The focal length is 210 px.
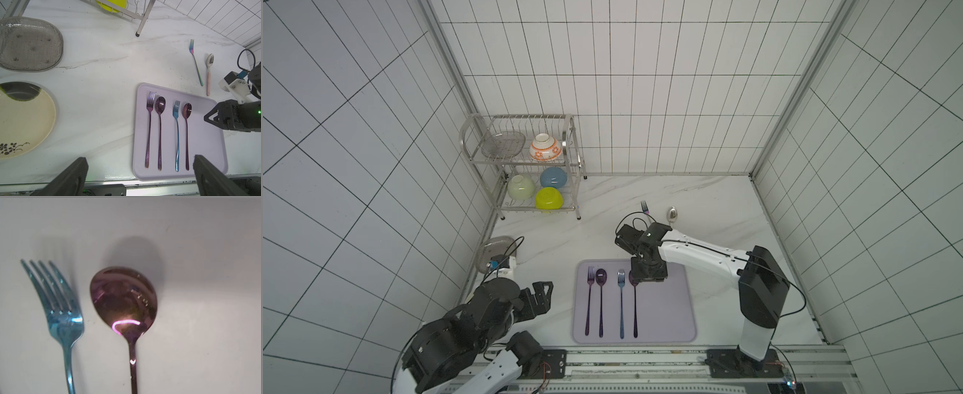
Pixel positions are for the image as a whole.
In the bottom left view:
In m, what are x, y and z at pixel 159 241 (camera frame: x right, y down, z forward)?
(0.019, -0.031, 0.132)

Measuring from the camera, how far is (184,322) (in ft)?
0.476

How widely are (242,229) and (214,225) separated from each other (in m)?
0.017

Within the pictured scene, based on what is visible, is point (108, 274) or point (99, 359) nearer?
point (108, 274)

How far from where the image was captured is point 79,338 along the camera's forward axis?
0.166 m

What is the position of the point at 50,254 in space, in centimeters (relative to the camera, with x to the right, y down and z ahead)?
(-4.6, -2.4, 15.0)

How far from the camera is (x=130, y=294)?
135 millimetres

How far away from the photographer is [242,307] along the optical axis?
132 millimetres

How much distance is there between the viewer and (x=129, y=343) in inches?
6.10

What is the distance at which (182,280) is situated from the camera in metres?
0.137

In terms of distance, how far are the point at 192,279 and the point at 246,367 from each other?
79 millimetres

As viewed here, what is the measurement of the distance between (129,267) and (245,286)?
0.077 metres

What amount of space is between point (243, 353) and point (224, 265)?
6.5cm

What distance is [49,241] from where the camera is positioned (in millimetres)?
148

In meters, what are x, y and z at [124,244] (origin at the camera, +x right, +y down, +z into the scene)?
(-0.002, -0.029, 0.138)

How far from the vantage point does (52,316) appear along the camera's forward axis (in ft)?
0.531

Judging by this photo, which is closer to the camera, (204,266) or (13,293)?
(204,266)

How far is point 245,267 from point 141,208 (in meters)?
0.072

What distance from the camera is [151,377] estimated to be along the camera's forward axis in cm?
16.5

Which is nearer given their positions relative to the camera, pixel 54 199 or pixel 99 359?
pixel 54 199
